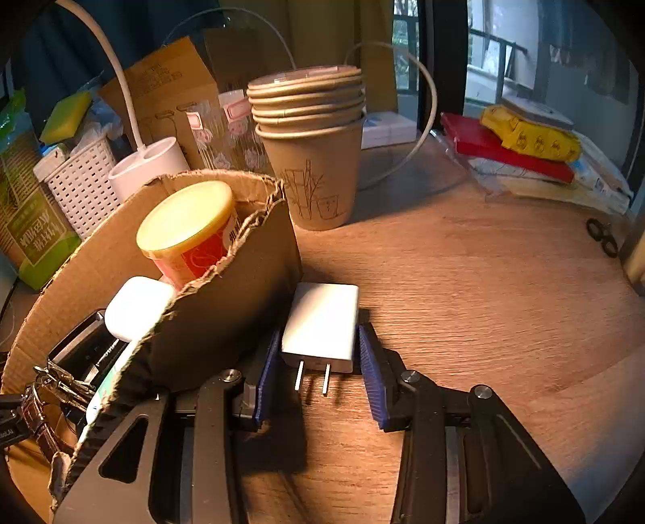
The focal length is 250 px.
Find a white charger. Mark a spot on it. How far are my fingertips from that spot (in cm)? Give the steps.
Where the fingertips would meet: at (320, 332), depth ≈ 12.9 cm
White charger: at (323, 325), depth ≈ 11.4 cm
Ahead = object depth - fingertip depth = 11.4 - 12.9 = -1.5 cm
Right of the fingertips ≈ 0.1 cm
Down from the fingertips ≈ -0.8 cm
Straight-line distance = √(ahead² + right² + down²) = √((-1.5)² + 0.1² + (-0.8)²) = 1.7 cm
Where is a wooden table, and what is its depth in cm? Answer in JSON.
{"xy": [484, 282], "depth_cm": 14.0}
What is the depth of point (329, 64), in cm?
23.8
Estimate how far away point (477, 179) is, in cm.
21.5
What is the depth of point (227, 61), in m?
0.172
